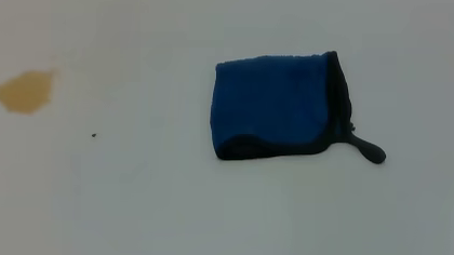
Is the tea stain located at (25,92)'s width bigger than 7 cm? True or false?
False.
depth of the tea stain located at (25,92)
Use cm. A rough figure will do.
63 cm.
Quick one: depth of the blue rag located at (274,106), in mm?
592 mm.
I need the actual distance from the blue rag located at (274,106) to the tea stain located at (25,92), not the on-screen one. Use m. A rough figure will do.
0.24 m.
